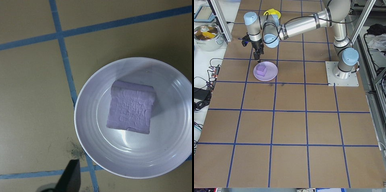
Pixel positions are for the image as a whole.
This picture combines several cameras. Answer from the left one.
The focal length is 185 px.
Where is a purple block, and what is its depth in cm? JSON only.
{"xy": [130, 107], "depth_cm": 24.7}
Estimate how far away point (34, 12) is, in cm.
28.8
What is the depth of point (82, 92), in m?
0.283
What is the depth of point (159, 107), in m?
0.304
